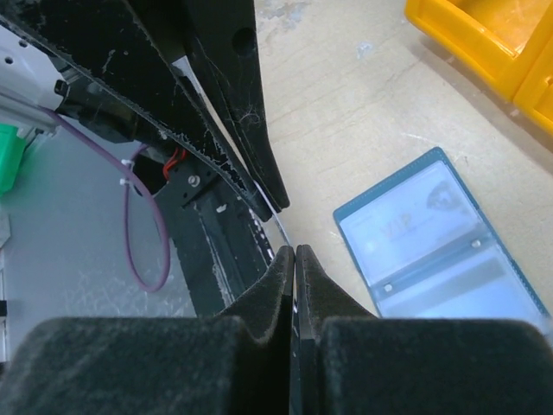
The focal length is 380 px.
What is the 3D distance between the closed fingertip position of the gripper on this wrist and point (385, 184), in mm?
179

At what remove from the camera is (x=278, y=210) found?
0.528 ft

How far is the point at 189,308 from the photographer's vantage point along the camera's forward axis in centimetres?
40.1

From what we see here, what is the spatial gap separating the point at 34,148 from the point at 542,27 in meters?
0.81

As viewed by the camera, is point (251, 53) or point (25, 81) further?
point (25, 81)

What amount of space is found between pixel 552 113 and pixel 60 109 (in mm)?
395

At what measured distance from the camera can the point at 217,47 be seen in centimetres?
10.7

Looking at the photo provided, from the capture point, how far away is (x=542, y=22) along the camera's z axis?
0.661 feet

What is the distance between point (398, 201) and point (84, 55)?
0.25 metres

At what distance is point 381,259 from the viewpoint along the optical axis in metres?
0.29

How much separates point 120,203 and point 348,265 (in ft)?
1.14

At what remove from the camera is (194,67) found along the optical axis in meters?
0.11

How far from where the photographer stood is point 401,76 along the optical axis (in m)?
0.32

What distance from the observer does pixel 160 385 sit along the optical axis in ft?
0.10

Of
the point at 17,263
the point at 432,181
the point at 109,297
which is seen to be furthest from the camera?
the point at 17,263

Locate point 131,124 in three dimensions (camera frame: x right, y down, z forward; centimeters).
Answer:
(-14.7, -8.5, 39.3)

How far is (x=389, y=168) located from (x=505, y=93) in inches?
3.96

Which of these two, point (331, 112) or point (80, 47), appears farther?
point (331, 112)

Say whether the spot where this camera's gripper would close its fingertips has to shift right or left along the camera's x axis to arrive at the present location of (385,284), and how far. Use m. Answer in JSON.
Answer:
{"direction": "right", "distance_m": 0.076}

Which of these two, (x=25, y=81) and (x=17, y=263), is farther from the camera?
(x=17, y=263)

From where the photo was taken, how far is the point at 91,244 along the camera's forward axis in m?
0.54

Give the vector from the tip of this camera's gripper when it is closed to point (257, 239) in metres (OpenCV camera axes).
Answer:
(-0.026, 0.014, 0.225)

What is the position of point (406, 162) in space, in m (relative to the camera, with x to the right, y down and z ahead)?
(0.107, -0.036, 0.302)

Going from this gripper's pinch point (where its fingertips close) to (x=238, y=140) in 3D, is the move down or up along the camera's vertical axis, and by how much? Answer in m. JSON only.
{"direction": "up", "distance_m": 0.041}

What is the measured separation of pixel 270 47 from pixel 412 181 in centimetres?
24.2

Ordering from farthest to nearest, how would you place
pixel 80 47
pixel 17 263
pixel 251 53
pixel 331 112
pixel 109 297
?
pixel 17 263, pixel 109 297, pixel 331 112, pixel 251 53, pixel 80 47

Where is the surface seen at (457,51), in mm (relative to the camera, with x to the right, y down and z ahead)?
(131, -113, 264)
